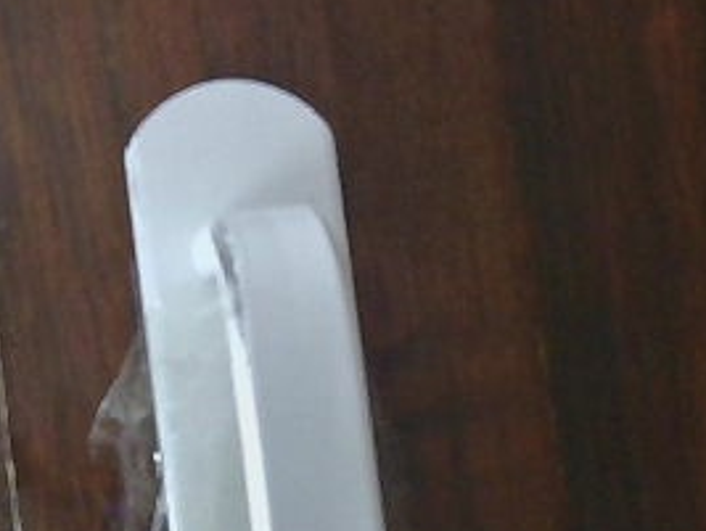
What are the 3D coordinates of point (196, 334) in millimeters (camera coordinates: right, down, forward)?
(-21, 9, 165)

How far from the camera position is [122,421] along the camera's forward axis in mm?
172

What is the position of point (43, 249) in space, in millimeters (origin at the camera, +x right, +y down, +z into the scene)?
(-44, -2, 173)

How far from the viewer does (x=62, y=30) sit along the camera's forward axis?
17.8cm

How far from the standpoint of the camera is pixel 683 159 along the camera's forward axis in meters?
0.251

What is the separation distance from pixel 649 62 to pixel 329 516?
14.6 centimetres

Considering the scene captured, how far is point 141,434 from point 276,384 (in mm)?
39

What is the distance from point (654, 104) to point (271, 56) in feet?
0.322

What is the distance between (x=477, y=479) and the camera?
0.182 metres

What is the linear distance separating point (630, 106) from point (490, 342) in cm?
8.4

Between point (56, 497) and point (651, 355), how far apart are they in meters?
0.125

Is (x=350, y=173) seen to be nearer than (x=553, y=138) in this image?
Yes

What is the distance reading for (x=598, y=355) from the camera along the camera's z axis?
0.242 m

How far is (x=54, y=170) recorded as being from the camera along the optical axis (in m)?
0.175

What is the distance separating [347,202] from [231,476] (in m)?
0.046

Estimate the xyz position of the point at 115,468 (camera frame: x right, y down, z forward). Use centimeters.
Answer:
(-3.4, 2.9, 17.1)

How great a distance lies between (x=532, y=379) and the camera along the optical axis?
7.31 inches

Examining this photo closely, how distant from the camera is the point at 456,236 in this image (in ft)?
0.610

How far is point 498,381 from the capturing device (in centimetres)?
18.5
